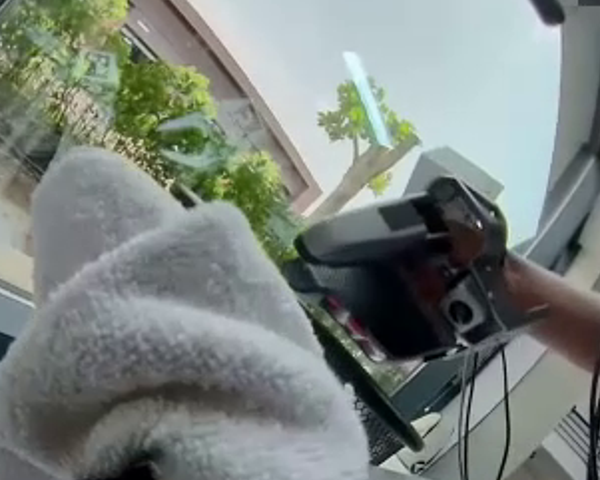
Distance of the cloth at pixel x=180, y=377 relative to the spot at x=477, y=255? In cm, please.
approximately 18.2 cm
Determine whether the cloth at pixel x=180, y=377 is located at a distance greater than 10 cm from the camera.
no
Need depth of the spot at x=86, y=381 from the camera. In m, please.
approximately 0.056 m
